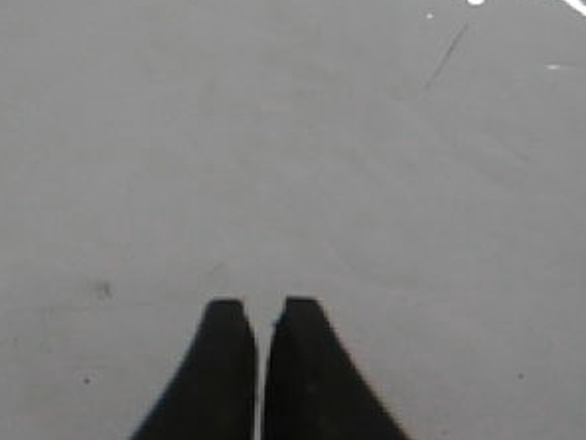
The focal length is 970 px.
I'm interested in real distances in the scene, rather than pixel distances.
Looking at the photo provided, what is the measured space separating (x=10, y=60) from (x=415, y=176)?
0.095 meters

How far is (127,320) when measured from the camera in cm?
20.3

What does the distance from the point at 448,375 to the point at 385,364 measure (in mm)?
12

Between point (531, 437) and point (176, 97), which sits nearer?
point (531, 437)

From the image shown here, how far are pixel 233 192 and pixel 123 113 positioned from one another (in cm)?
3.1

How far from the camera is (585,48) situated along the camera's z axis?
209 millimetres

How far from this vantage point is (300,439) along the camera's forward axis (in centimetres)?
8.6

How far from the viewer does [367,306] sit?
0.659 feet

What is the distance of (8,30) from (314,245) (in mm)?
87

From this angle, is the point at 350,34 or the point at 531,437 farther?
the point at 350,34

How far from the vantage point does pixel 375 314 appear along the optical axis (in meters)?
0.200

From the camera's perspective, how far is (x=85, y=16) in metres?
0.220

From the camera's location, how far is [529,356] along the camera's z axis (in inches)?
7.73

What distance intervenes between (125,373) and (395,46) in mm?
90

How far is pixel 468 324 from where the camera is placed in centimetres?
19.8

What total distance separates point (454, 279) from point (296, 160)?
0.041 metres

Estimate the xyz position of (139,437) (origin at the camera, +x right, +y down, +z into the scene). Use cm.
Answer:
(-1.3, 1.8, 8.5)

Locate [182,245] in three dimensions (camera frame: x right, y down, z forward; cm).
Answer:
(-2.3, 0.5, 20.6)

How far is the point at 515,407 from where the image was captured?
194mm

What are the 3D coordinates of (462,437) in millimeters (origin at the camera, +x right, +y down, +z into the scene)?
(32, 41, 194)
